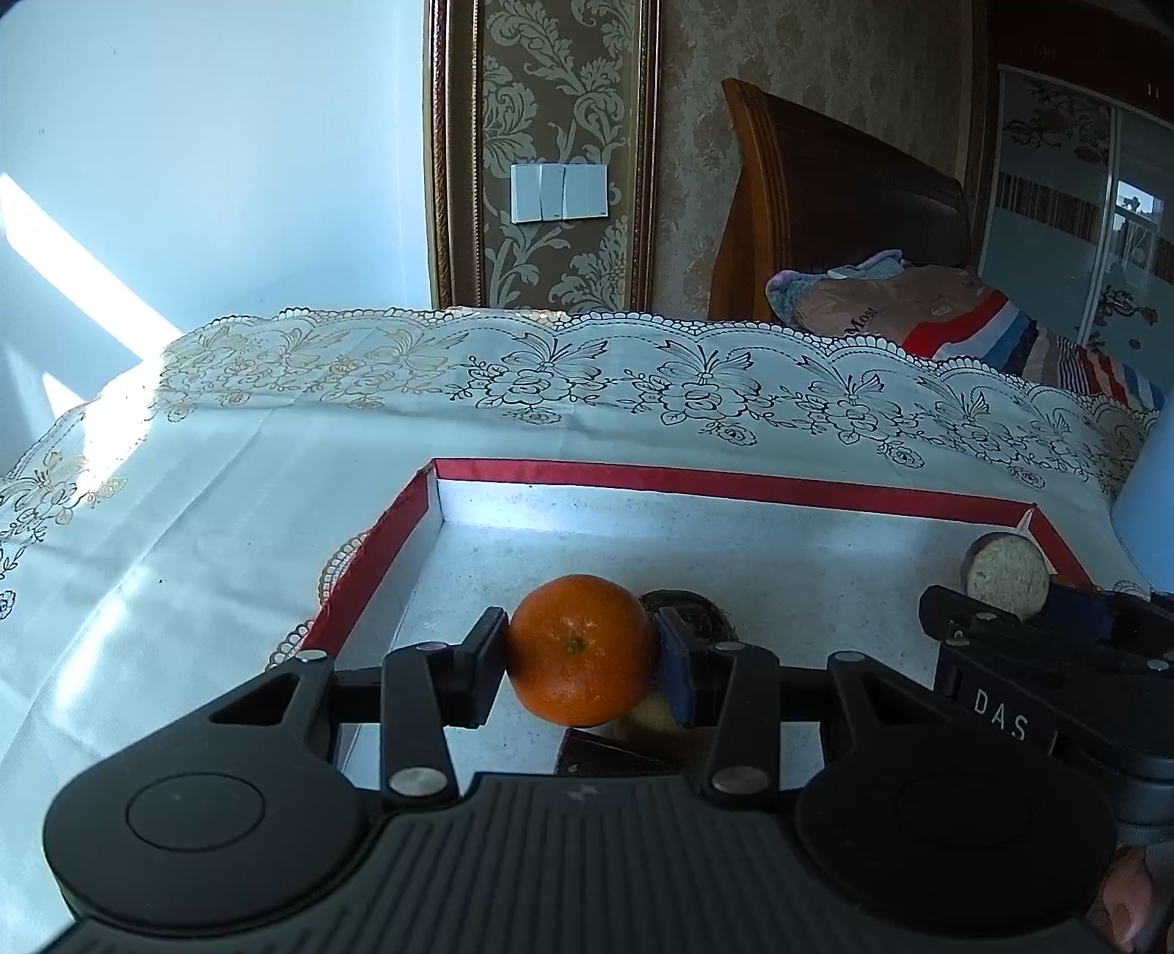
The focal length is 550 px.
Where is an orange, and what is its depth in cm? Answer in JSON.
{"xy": [580, 641], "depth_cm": 13.1}
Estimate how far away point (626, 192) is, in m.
0.832
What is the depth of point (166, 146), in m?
0.445
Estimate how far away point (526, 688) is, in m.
0.134
